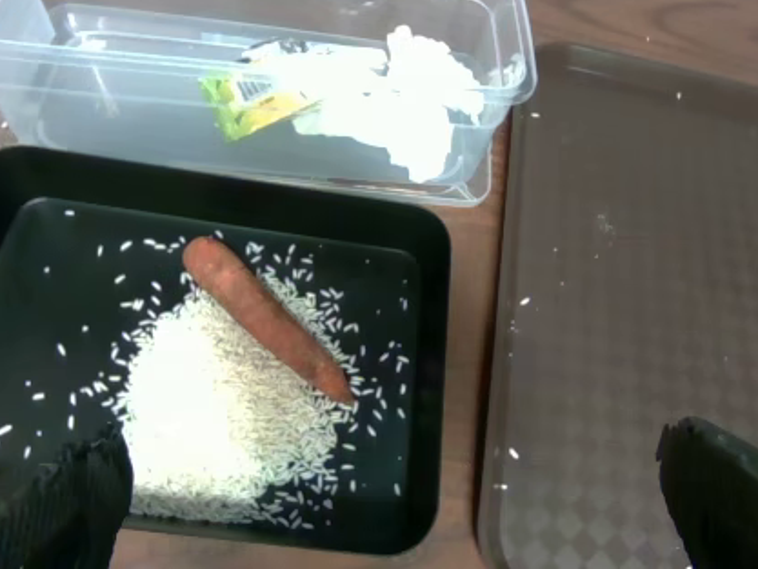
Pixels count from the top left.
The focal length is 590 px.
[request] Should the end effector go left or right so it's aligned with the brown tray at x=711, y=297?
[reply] Right
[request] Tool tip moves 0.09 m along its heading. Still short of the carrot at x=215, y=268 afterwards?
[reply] Yes
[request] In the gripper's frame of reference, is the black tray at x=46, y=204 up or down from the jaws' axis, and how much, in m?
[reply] 0.064 m down
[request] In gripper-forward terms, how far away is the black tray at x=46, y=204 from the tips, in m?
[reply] 0.260 m
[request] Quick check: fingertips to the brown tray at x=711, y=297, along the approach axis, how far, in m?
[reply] 0.266 m
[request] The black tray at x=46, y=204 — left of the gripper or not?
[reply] Yes
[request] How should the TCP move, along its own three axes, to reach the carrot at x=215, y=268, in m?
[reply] 0.095 m left, 0.082 m down, 0.211 m forward
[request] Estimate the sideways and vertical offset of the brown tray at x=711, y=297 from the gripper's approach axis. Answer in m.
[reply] 0.214 m right, 0.133 m down
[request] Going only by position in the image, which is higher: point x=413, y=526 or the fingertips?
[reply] The fingertips
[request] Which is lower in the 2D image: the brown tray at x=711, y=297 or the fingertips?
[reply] The fingertips
